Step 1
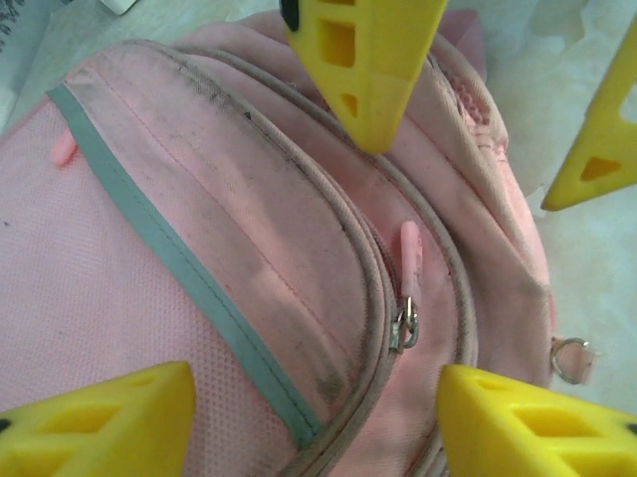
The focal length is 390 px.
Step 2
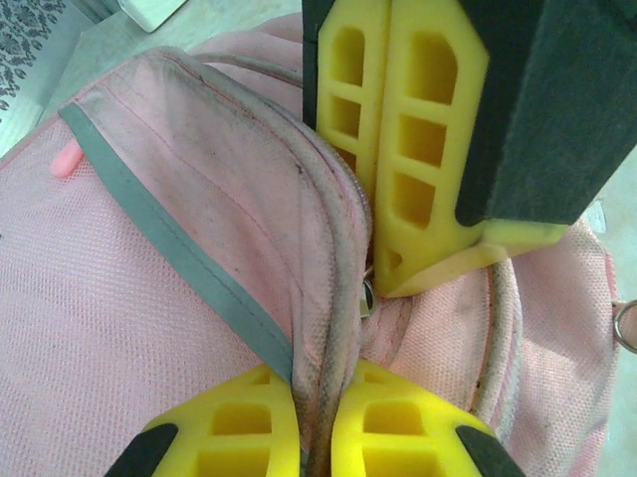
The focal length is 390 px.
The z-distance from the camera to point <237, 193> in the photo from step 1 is 12.9 centimetres.
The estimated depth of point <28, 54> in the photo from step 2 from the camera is 56.4 centimetres.
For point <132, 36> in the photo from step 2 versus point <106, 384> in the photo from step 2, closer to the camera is point <106, 384> in the photo from step 2.
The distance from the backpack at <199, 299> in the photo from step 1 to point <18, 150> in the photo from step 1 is 15.5 centimetres.
